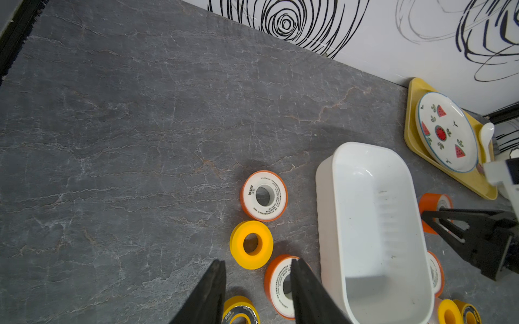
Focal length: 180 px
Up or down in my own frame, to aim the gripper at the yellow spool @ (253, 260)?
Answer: Down
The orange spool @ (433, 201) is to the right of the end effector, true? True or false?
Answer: True
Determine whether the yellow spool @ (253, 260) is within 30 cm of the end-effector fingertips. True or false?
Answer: True
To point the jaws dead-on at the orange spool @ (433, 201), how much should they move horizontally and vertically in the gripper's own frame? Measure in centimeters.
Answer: Right: 30.6 cm and down: 10.9 cm
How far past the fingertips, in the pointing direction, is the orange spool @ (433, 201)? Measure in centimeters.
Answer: ~19.1 cm
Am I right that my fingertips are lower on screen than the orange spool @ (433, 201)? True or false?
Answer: True
